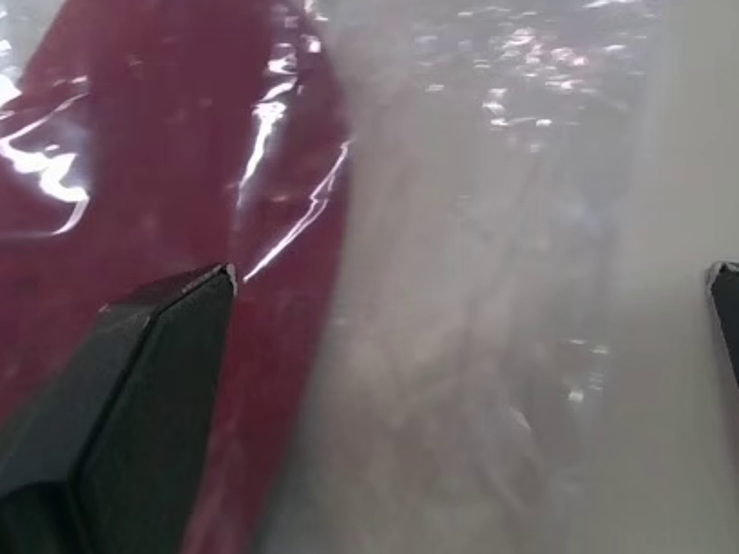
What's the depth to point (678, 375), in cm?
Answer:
About 9.6 cm.
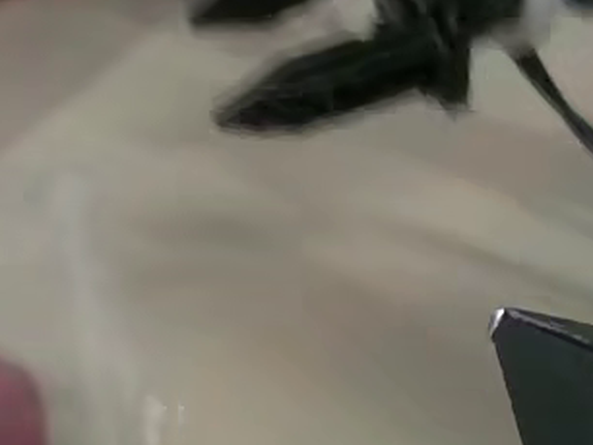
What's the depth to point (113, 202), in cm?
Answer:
About 31.7 cm.
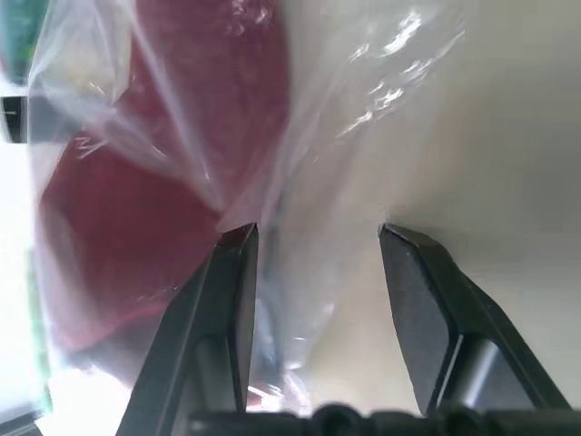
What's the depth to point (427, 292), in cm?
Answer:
About 7.1 cm.
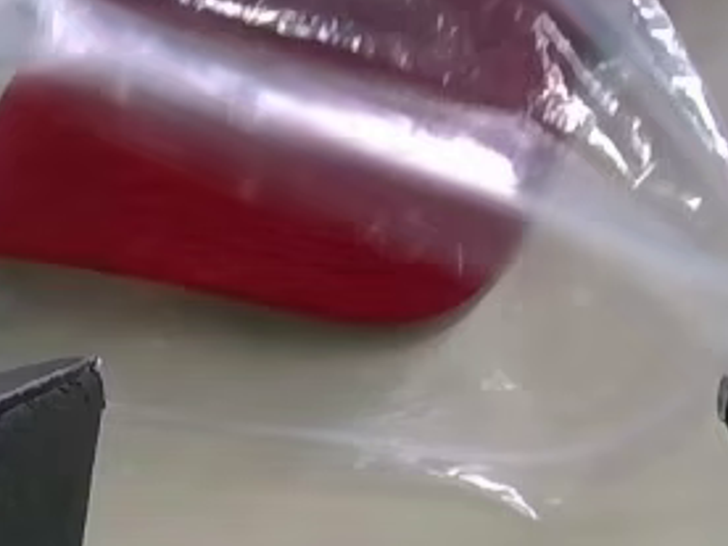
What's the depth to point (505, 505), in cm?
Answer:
About 16.2 cm.
